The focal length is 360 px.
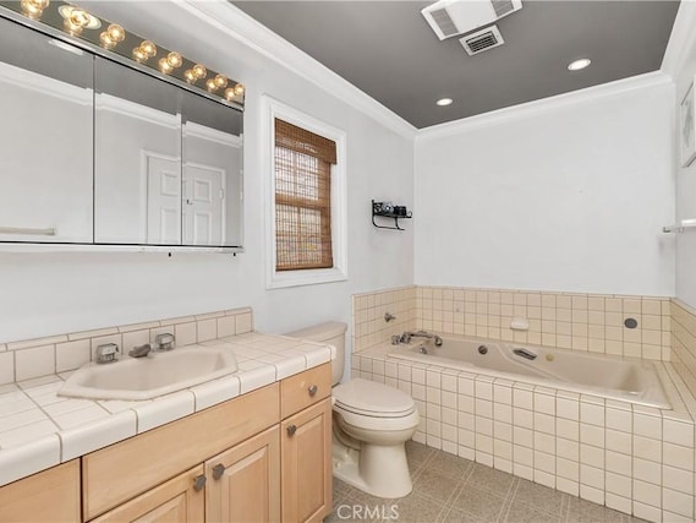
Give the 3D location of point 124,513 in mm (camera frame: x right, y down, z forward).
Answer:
(-577, 649, 920)

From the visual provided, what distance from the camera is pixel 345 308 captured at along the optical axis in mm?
2664

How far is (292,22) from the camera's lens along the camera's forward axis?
184 centimetres

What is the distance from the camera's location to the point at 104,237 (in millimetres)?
1325

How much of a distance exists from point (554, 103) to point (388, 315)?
7.00 feet

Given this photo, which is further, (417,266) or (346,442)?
(417,266)

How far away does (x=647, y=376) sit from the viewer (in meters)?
2.20

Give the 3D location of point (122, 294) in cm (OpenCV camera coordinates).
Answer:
(-91, 13, 145)

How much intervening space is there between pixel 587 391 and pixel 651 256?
3.98ft

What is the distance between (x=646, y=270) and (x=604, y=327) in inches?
19.2

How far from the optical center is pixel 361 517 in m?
1.77

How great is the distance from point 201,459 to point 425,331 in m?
2.60

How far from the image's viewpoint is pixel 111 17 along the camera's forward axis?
1.41 metres

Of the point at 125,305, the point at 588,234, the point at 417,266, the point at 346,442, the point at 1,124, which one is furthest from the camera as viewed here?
the point at 417,266

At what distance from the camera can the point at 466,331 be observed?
326cm

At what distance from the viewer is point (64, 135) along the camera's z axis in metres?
1.23

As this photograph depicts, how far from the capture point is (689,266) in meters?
2.08

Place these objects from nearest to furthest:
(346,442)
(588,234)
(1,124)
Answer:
(1,124) < (346,442) < (588,234)

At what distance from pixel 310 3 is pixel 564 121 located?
2.19 m

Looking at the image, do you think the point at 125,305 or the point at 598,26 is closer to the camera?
the point at 125,305

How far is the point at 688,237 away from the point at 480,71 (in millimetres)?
1577

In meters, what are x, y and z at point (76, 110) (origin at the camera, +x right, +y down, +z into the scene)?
(-0.95, -0.53, 1.25)

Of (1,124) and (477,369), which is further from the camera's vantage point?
(477,369)
